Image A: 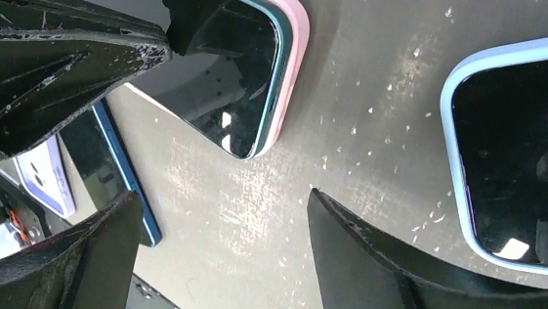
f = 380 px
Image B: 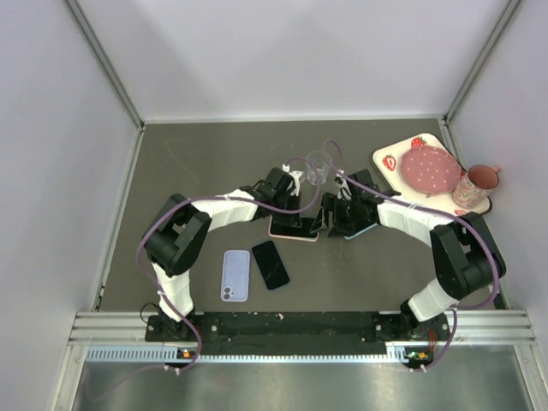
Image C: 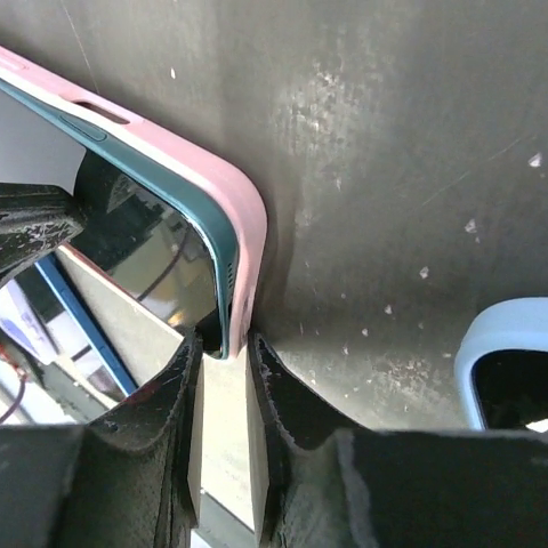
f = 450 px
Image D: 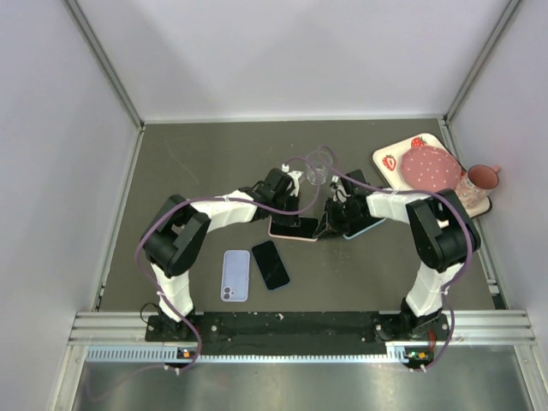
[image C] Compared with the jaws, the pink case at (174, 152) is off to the left.
